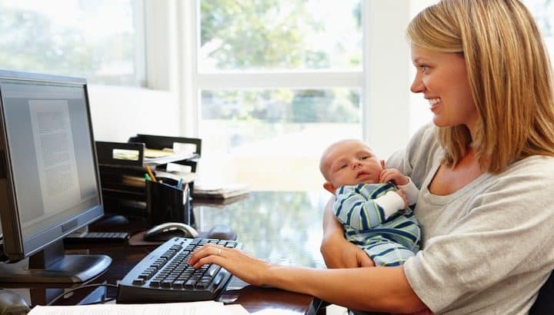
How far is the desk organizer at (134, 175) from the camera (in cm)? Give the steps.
Endpoints: (96, 153), (201, 153)
True size ≈ 35.6 cm
Size in the image = 201 − 96 = 105 px
Focal length ≈ 560 px
Depth = focal length × true size / size in the image = 560 × 35.6 / 105 = 189.9 cm
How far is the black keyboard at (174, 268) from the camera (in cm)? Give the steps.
Endpoints: (124, 276), (232, 276)
True size ≈ 21.0 cm
Size in the image = 232 − 124 = 108 px
Depth = focal length × true size / size in the image = 560 × 21.0 / 108 = 108.9 cm
